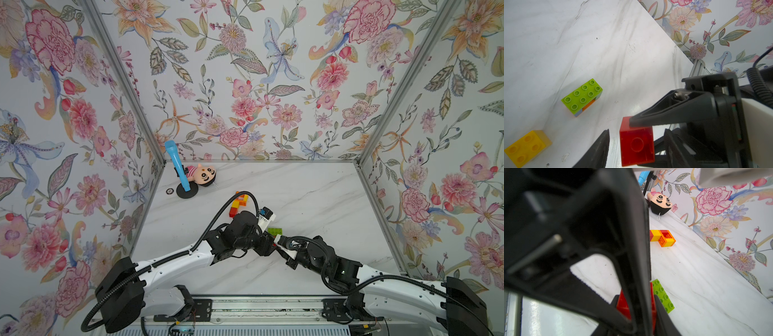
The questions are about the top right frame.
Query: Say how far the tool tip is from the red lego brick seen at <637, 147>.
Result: 12 millimeters in a straight line.
